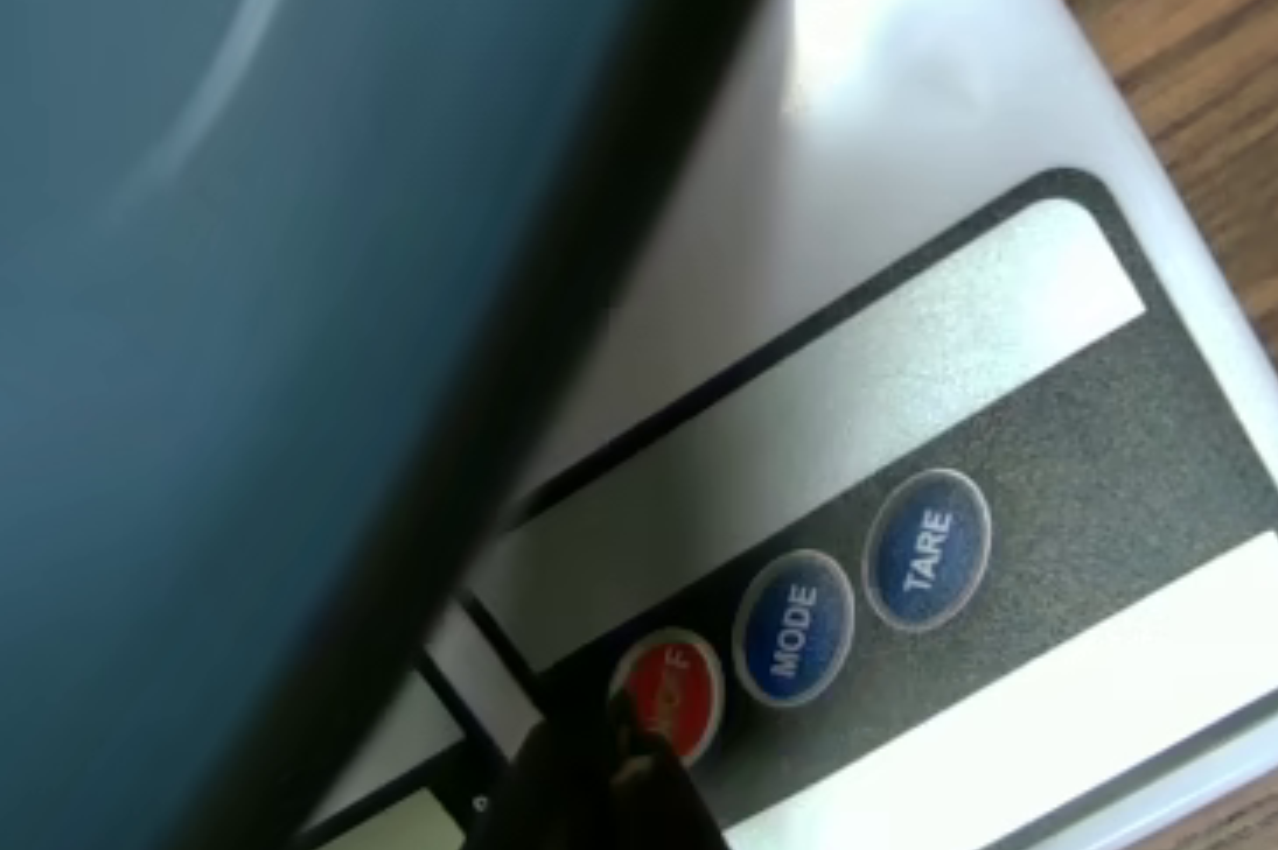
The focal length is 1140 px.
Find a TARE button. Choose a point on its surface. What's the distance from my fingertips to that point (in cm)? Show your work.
Where the fingertips would meet: at (602, 782), depth ≈ 9.5 cm
TARE button: at (933, 529), depth ≈ 10.4 cm
Forward = object depth - fingertip depth = 10.4 - 9.5 = 0.9 cm
Right of the fingertips ≈ 3.0 cm
Down from the fingertips ≈ -2.0 cm
Distance = √(forward² + right² + down²) = √(0.9² + 3.0² + (-2.0)²) = 3.7 cm
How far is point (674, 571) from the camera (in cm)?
10.6
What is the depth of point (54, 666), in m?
0.120
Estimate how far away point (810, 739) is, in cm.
10.9
